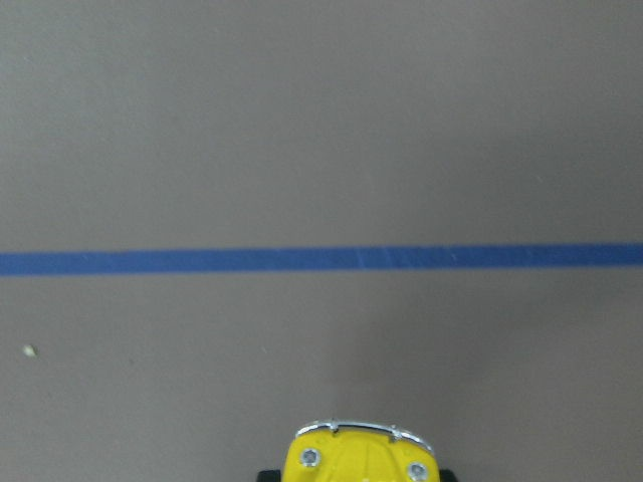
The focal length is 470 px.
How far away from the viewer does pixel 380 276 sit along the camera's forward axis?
200 millimetres

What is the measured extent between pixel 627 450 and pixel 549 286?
0.074 metres

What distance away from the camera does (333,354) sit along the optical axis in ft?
0.645

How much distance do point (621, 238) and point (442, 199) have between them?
0.258ft

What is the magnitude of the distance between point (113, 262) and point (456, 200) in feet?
0.497

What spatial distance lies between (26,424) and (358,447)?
14.6cm

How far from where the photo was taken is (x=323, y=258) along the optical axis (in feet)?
0.660

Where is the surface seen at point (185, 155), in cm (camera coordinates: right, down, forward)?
(-6.1, -3.9, 20.7)

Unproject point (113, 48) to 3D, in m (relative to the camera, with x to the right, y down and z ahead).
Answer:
(-0.096, -0.089, 0.213)

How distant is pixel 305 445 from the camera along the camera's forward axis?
0.465 ft

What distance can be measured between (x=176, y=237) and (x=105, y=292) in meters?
0.038

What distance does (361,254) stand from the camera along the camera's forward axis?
0.660ft

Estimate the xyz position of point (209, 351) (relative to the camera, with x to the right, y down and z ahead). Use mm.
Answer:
(-47, 46, 197)

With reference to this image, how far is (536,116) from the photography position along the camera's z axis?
20.8 centimetres

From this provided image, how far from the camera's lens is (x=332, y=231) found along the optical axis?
0.665ft

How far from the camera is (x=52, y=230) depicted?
0.668 feet

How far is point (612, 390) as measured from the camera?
194 millimetres

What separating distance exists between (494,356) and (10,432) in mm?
206
